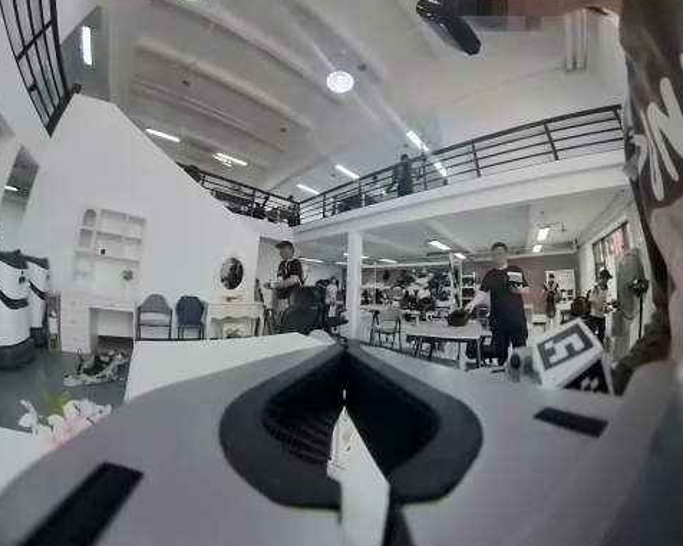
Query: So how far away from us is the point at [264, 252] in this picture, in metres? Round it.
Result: Measured from the camera, the point at [264, 252] is 6.23 m away.
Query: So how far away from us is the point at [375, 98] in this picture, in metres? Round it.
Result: Measured from the camera, the point at [375, 98] is 4.55 m away.
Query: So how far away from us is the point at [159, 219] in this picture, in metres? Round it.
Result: Measured from the camera, the point at [159, 219] is 2.73 m away.
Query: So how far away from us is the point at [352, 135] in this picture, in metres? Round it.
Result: Measured from the camera, the point at [352, 135] is 6.20 m away.
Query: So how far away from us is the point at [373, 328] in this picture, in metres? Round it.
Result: Measured from the camera, the point at [373, 328] is 3.70 m away.
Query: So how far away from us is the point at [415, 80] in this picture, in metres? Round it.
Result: Measured from the camera, the point at [415, 80] is 3.88 m away.
